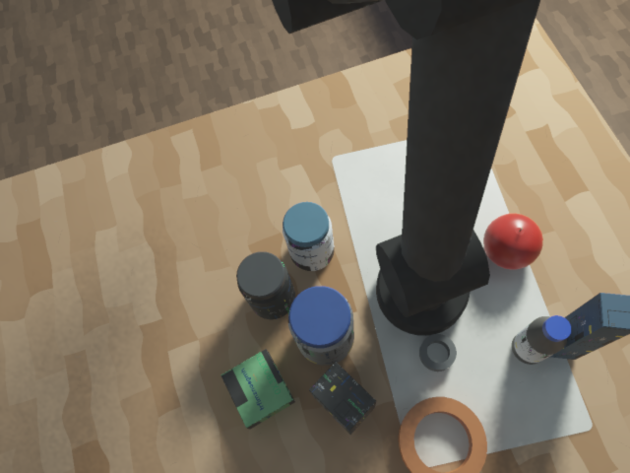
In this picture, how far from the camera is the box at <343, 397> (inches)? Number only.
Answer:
26.4
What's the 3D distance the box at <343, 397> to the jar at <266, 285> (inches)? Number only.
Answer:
6.9
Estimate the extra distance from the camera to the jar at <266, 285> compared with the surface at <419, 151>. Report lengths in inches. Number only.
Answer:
10.5
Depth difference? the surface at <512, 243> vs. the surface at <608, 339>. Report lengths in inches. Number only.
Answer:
4.7
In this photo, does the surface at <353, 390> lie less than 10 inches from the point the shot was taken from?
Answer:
nope
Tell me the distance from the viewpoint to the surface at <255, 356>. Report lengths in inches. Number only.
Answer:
30.2
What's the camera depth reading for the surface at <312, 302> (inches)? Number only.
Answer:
27.2
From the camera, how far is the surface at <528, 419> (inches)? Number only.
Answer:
28.9
